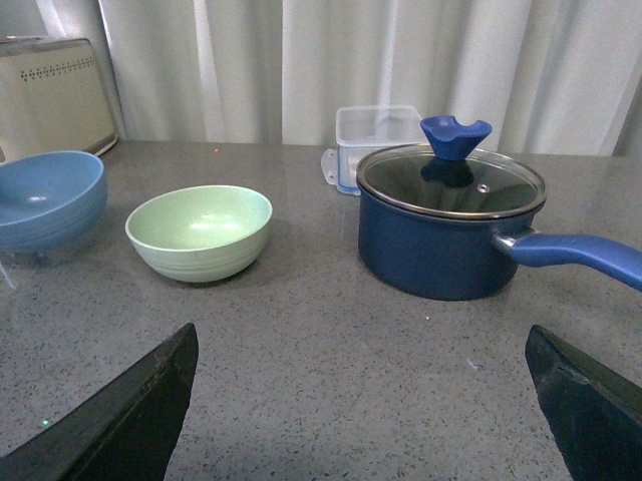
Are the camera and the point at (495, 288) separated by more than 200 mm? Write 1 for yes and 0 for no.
1

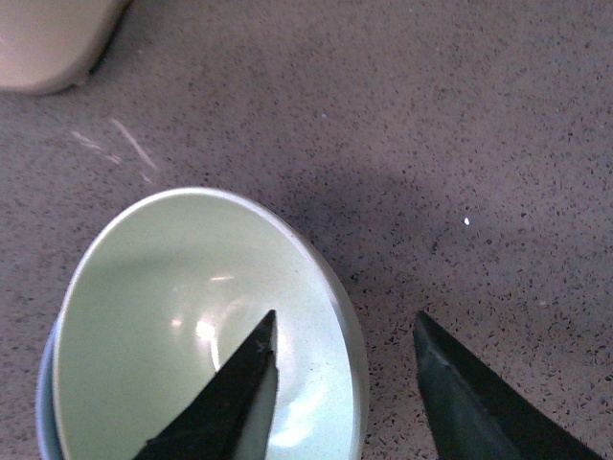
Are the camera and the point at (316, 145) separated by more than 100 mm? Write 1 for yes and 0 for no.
1

